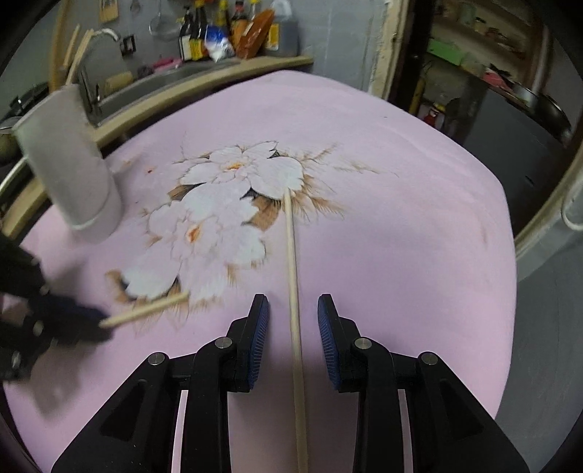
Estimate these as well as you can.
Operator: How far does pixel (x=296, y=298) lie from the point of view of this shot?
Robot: 4.8 in
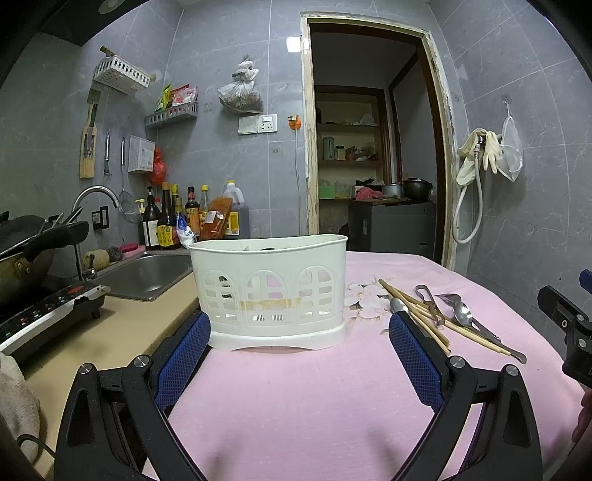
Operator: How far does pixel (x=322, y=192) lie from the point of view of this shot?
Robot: 80.7 in
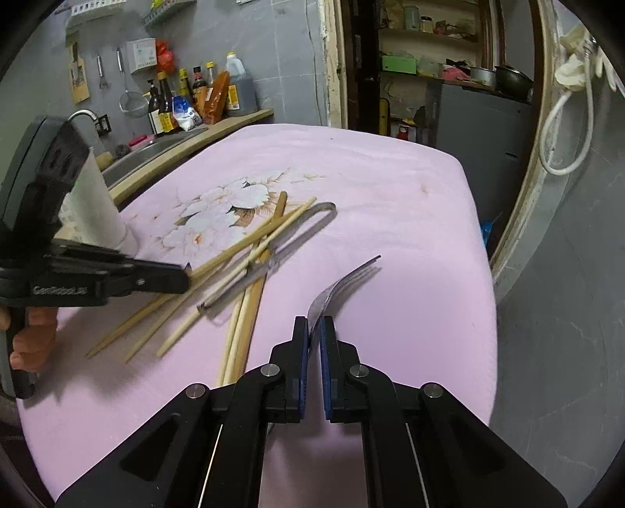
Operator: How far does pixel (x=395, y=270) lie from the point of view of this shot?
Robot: 6.4 in
